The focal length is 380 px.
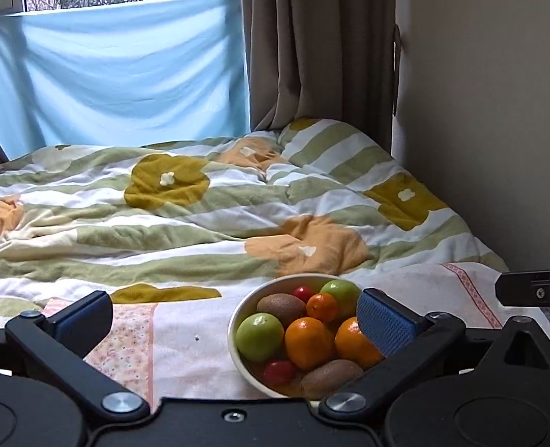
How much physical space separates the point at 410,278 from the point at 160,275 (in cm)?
53.7

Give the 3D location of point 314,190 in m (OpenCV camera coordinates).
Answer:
(0.111, -0.090, 1.052)

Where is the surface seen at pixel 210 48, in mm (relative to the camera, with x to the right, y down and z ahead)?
(-262, -739, 1468)

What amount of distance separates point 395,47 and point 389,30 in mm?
75

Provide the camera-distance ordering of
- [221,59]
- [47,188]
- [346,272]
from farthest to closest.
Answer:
[221,59], [47,188], [346,272]

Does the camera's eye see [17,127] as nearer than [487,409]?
No

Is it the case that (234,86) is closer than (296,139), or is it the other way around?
(296,139)

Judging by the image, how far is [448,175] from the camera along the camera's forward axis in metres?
1.281

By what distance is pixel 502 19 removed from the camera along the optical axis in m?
0.853

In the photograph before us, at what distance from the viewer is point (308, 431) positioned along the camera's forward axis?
0.190 feet

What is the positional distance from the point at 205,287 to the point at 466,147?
3.173 feet

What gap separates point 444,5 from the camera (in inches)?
42.39

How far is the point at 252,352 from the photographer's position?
1.312 feet

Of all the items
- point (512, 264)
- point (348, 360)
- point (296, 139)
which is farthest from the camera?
point (296, 139)

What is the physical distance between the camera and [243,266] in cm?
82.9

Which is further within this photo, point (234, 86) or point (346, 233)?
point (234, 86)

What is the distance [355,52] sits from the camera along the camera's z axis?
1.407m

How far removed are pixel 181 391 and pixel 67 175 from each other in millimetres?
1040

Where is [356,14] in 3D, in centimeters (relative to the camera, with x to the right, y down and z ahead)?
(34.3, -82.1, 131.9)

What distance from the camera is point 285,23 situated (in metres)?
1.196

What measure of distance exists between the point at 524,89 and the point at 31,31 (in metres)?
1.813

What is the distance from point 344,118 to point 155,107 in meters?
0.811

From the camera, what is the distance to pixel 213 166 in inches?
43.47
